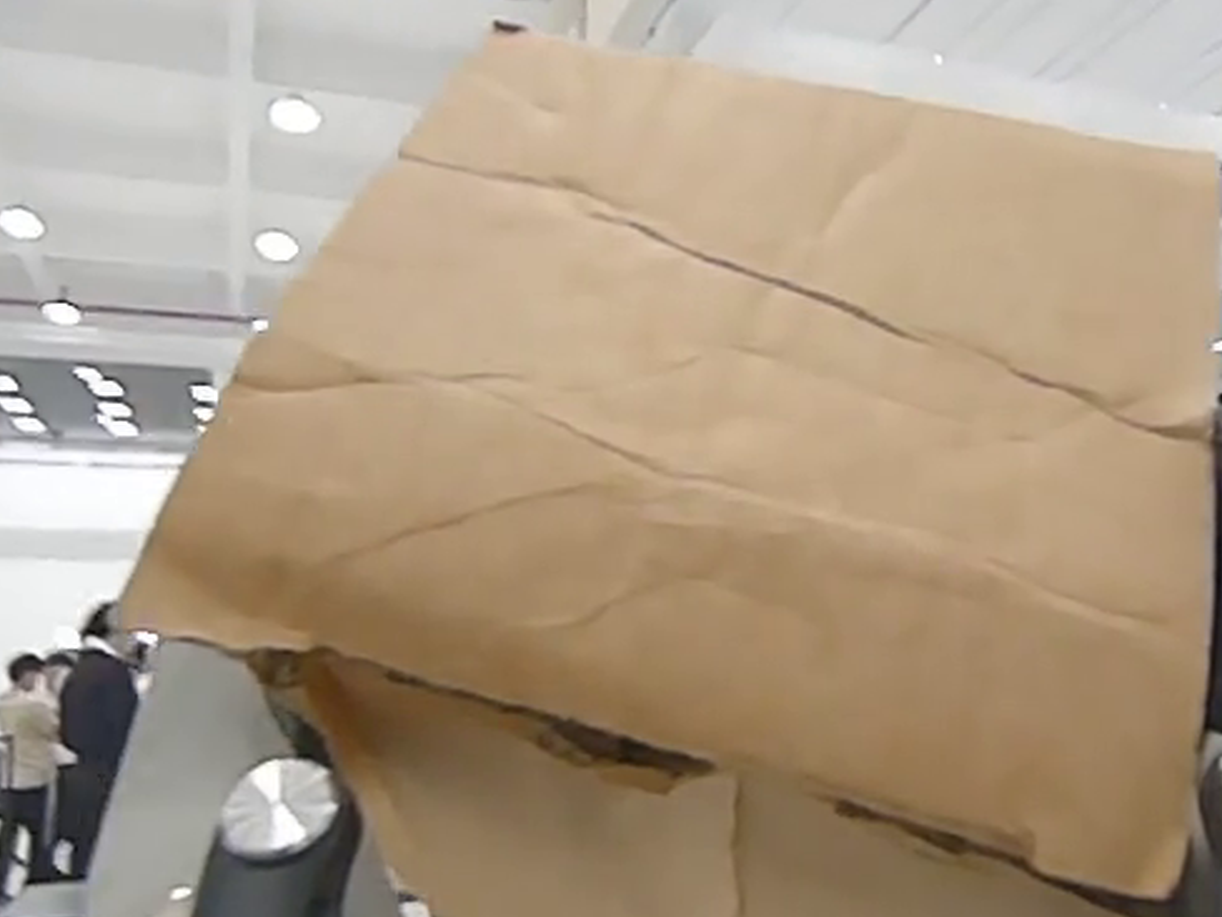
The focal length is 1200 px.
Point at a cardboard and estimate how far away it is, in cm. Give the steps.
Pixel: (709, 492)
Edges: (248, 351), (1203, 660)
Span in the image = √((1203 − 248)² + (660 − 351)²) = 1004 px
Actual span ≈ 8.0 cm
Depth = focal length × actual span ÷ span in the image = 1200 × 8.0 ÷ 1004 = 9.6 cm
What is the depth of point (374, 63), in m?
5.863
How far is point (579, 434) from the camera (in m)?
0.094
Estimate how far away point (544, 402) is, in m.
0.097
